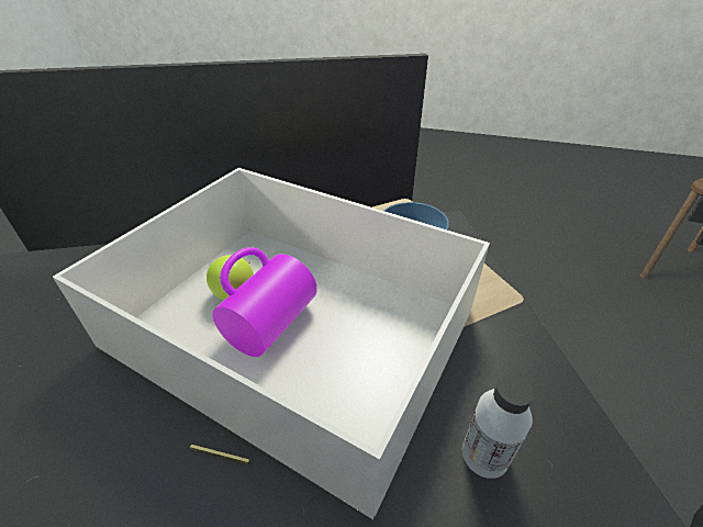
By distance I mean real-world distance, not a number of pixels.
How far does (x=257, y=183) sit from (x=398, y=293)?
277mm

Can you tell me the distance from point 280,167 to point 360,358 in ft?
2.067

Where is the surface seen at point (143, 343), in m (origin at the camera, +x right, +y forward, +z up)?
(-0.213, 0.416, -0.082)

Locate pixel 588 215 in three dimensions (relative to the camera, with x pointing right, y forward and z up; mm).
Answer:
(1280, 2194, 258)

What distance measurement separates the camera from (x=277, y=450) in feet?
1.297

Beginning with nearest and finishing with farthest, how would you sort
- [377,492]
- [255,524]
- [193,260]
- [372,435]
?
[377,492], [255,524], [372,435], [193,260]

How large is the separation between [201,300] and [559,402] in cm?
48.0

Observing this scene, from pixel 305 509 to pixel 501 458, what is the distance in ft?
0.613

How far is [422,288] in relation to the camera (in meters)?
0.586

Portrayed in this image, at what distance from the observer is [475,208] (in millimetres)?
2251

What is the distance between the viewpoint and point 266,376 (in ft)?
1.589

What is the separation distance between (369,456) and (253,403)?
0.383 feet

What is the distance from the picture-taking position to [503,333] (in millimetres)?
542

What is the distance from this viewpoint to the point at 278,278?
0.503 meters

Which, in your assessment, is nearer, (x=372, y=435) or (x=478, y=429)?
(x=478, y=429)

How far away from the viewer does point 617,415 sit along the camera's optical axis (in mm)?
1297

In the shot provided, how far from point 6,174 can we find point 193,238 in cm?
62.0

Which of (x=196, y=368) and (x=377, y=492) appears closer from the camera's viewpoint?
(x=377, y=492)

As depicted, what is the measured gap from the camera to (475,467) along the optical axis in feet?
1.308

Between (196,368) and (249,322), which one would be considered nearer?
(196,368)

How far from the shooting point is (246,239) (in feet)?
2.276

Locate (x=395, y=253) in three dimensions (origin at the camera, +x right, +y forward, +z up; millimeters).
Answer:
(63, 573, 15)

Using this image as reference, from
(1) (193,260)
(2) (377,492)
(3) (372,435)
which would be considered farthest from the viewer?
(1) (193,260)
